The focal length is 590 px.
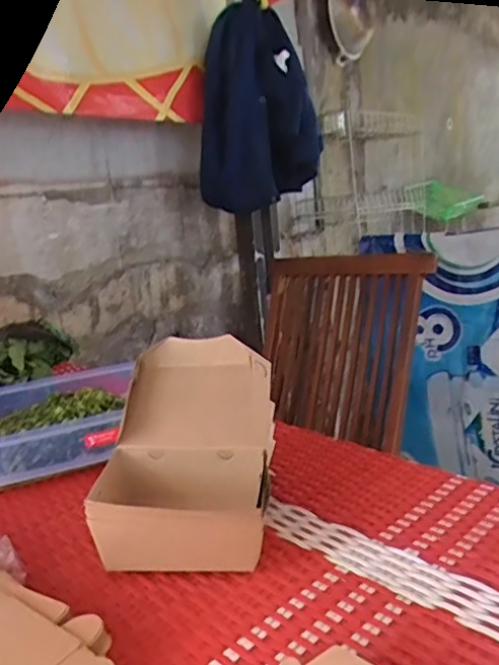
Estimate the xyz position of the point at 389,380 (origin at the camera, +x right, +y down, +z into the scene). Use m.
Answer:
(0.328, 0.113, 1.392)

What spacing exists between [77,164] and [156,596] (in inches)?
44.68

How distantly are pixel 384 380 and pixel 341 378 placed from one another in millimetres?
102

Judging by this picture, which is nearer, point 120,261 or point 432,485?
point 432,485

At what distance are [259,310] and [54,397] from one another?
95.2 centimetres

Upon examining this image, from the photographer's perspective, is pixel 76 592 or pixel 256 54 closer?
pixel 76 592

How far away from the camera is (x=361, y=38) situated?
174.6cm

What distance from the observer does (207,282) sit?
5.643 ft

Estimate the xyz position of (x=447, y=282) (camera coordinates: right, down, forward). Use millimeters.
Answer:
(554, -140, 1670)

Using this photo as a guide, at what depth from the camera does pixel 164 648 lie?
40.3 cm

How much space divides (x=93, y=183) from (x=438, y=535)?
1.199 meters

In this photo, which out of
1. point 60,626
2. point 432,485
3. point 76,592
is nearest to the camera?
point 60,626

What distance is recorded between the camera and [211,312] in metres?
1.669

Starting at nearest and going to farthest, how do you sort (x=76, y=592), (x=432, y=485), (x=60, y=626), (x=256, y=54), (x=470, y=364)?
(x=60, y=626), (x=76, y=592), (x=432, y=485), (x=256, y=54), (x=470, y=364)

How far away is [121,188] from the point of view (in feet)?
4.877

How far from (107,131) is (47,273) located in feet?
1.173

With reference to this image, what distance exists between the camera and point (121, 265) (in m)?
1.503

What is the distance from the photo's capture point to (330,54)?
1.737m

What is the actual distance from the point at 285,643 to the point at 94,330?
46.32 inches

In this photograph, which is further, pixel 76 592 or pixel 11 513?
pixel 11 513

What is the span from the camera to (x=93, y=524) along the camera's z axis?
46.4 cm

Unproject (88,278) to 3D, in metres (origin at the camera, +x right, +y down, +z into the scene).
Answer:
(-0.395, -0.133, 1.457)

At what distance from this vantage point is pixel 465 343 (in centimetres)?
168.2
